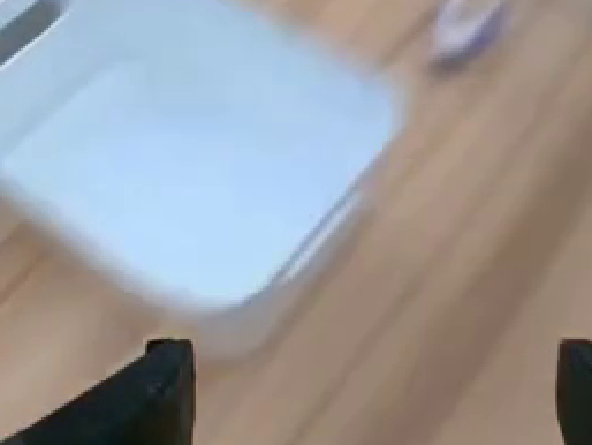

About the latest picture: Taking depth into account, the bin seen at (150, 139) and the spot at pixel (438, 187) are 16.1 cm apart.
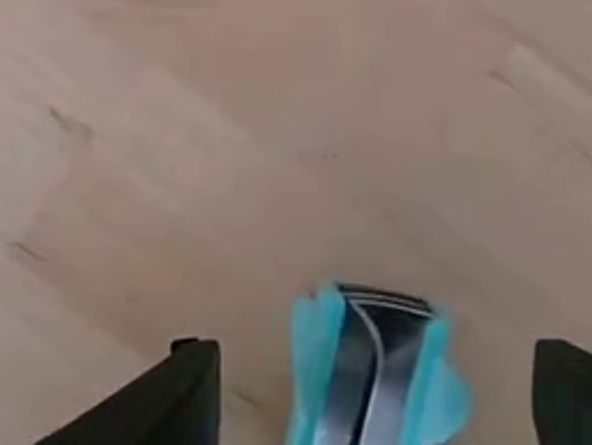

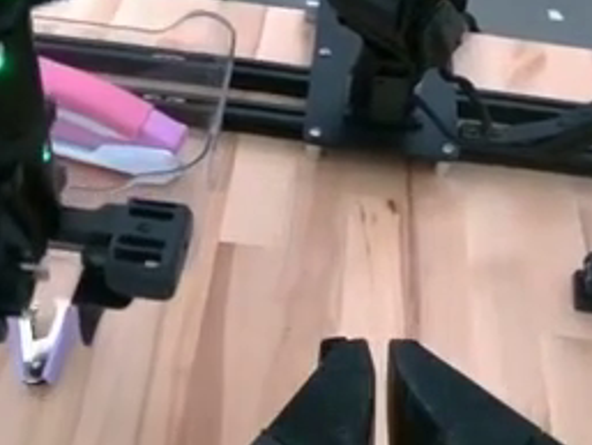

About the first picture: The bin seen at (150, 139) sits 41.7 cm from the camera.
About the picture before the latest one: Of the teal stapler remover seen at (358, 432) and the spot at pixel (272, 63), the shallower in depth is the teal stapler remover seen at (358, 432).
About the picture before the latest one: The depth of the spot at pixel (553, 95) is 15.1 cm.
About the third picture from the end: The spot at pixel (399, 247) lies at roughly 39.0 cm from the camera.
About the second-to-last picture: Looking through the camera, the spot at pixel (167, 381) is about 8.9 cm away.
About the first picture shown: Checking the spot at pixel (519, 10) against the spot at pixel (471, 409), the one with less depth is the spot at pixel (471, 409).
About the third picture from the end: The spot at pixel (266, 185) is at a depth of 40.3 cm.
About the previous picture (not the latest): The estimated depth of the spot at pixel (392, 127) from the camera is 14.9 cm.
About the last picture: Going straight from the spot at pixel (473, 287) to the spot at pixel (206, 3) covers 39.1 cm.
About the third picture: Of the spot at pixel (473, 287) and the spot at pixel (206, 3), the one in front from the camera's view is the spot at pixel (473, 287).
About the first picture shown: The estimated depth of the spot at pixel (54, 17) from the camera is 39.8 cm.
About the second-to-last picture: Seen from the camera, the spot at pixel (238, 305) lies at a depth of 14.6 cm.
